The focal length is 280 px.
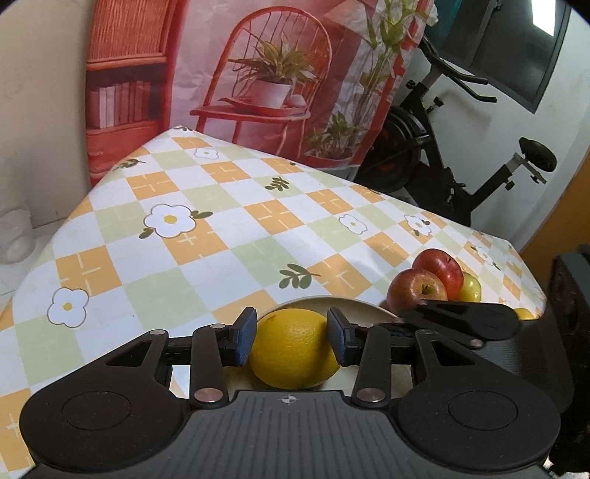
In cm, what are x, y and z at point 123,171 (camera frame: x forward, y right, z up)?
(32.6, -23.4, 11.0)

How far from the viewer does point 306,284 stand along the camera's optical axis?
11.19 inches

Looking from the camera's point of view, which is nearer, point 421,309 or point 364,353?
point 364,353

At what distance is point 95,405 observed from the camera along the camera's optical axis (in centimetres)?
4.9

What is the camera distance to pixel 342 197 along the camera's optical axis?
450 millimetres

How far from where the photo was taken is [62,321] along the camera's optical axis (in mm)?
164

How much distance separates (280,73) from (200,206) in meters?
0.666

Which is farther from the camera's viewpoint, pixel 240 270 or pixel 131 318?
pixel 240 270

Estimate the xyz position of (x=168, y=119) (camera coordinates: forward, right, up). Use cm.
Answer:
(62.7, -32.2, 34.5)

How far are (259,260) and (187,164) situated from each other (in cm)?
20.9

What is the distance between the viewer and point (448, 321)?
17.7 centimetres

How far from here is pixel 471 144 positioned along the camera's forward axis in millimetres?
1275

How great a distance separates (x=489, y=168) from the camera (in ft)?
4.047

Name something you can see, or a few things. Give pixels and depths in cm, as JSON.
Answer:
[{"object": "table", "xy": [229, 206], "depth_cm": 33.8}]

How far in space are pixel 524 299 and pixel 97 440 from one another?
2.195 ft

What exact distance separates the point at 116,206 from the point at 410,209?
50.8cm

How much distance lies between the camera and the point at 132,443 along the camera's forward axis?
0.041 m

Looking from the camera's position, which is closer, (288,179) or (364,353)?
(364,353)
